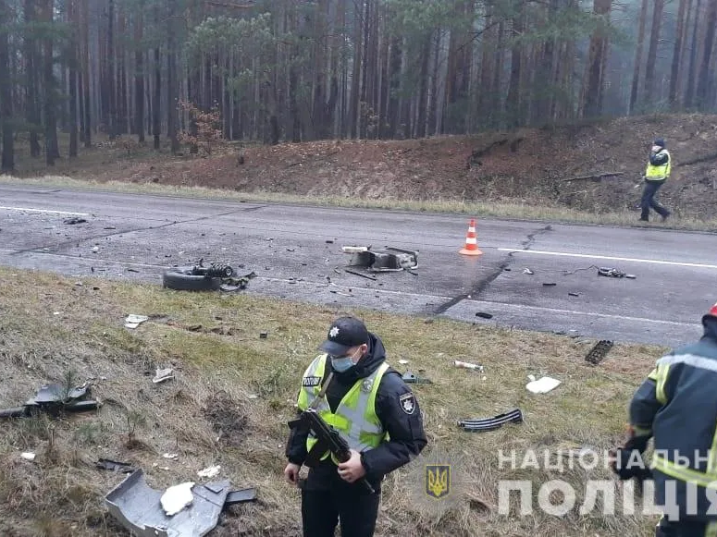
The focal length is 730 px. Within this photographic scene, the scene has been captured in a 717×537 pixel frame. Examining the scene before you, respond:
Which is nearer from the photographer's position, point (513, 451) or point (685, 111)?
point (513, 451)

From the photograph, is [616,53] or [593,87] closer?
[593,87]

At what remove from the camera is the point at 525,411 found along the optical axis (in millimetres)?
5846

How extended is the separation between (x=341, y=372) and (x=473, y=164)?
25.5 meters

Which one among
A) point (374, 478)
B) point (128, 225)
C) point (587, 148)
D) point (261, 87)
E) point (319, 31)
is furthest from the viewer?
point (261, 87)

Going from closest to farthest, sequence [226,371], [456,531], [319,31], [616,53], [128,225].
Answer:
[456,531] < [226,371] < [128,225] < [319,31] < [616,53]

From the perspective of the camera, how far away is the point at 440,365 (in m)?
6.79

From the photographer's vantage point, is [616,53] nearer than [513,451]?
No

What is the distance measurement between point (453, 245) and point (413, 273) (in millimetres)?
2629

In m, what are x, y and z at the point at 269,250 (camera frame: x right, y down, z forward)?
(-1.52, -0.32, 12.41)

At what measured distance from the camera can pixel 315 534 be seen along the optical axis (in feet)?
12.1

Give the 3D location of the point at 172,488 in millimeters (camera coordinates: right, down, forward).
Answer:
(-1163, 1378, 4501)

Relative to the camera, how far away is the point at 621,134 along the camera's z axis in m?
27.2

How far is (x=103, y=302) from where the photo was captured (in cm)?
831

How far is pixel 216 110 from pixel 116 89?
1922 centimetres

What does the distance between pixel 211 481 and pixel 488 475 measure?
1.84 meters

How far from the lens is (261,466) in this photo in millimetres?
4995

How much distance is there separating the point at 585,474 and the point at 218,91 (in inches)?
1822

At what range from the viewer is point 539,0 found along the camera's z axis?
24894 mm

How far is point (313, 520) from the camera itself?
3.66m

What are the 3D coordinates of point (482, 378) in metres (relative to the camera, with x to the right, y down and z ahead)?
(1.09, 0.97, 6.51)

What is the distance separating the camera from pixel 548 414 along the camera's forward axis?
580cm

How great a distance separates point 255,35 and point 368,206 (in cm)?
1360
